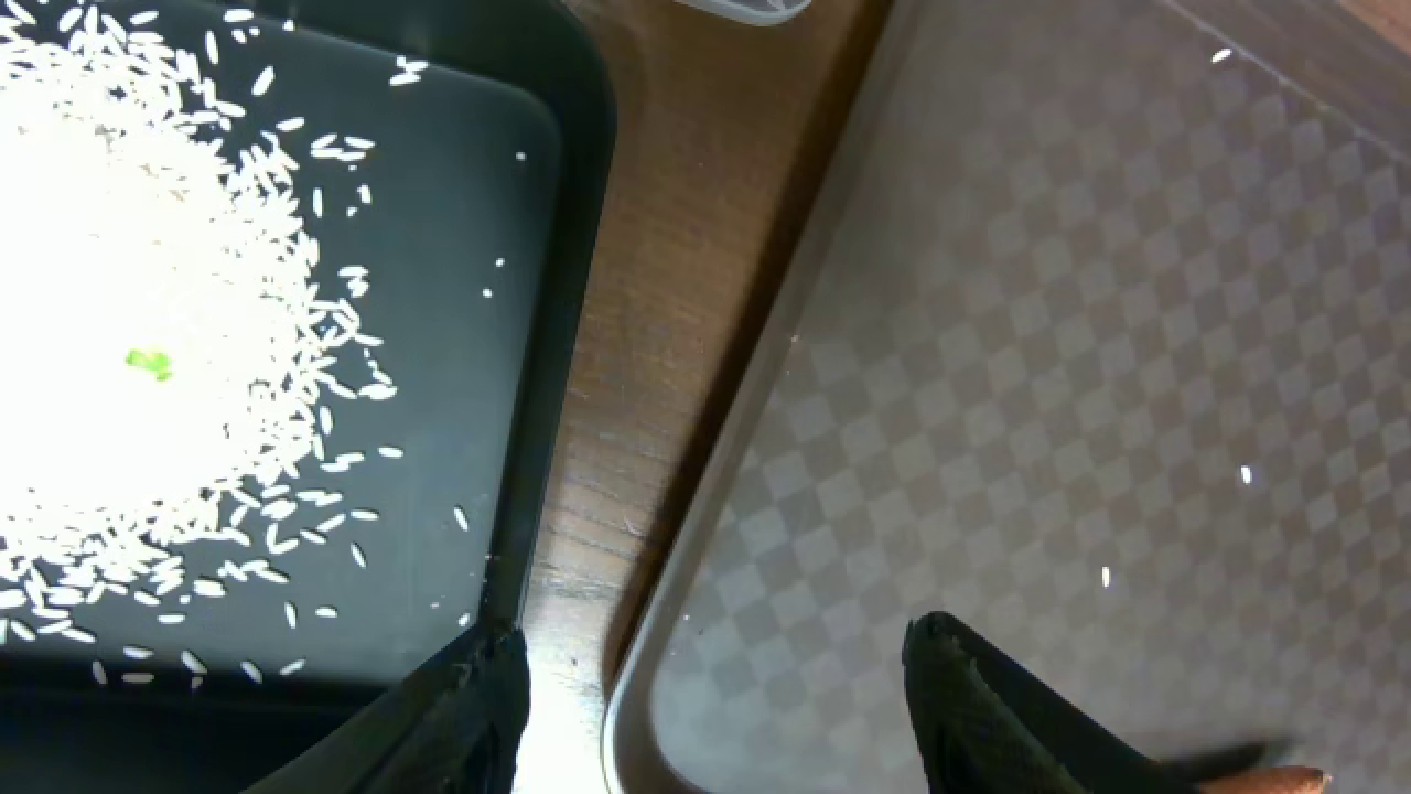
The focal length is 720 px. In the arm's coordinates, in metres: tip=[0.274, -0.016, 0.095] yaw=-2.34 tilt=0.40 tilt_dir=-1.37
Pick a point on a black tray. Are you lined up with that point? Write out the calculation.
Black tray: at (477, 206)
Spot straight below the gripper: (616, 473)
Error right in the picture ~ -0.034 m
Error up in the picture ~ 0.070 m
Picture right, in the arm's axes = (cos(yaw), sin(yaw)) = (cos(-2.34), sin(-2.34)) = (-0.696, -0.718)
Picture up, in the arm's axes = (-sin(yaw), cos(yaw)) = (0.718, -0.696)
Move = error right * picture right + error up * picture up = -0.034 * (-0.696, -0.718) + 0.070 * (0.718, -0.696) = (0.074, -0.024) m
Goal = tip + move = (0.274, -0.016) + (0.074, -0.024) = (0.348, -0.040) m
Distance to move = sqrt(0.074**2 + (-0.024)**2) = 0.078 m
Lined up (within 0.02 m)? 0.078 >= 0.02, so no
